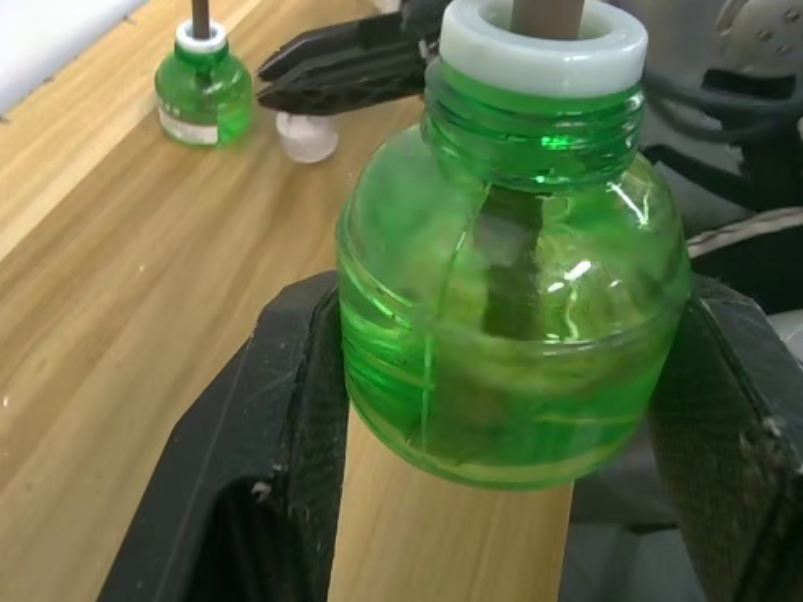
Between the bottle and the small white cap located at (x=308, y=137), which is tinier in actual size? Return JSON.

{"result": "small white cap"}

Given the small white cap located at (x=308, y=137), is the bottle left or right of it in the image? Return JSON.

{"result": "right"}

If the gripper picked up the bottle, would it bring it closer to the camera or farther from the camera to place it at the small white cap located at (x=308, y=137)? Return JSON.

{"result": "farther"}

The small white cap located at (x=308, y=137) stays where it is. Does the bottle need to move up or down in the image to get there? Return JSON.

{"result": "up"}

